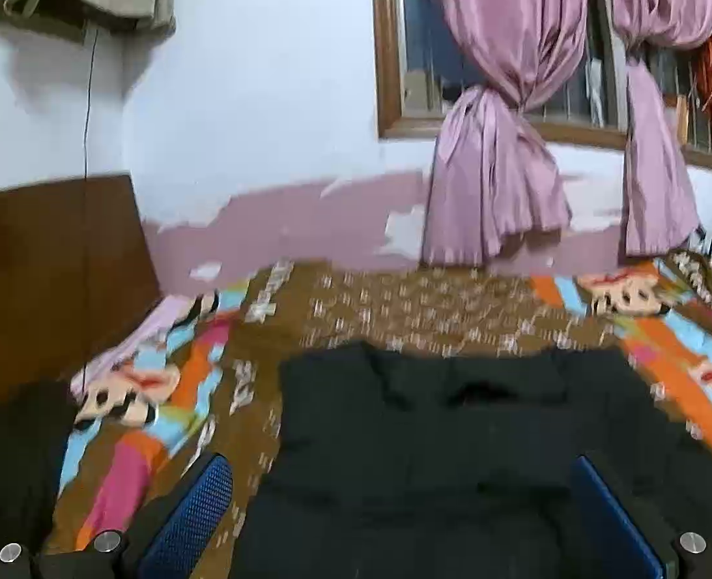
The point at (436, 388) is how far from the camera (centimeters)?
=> roughly 49.1 cm
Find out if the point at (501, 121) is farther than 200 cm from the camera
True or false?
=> false
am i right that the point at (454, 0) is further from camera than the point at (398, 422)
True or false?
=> true
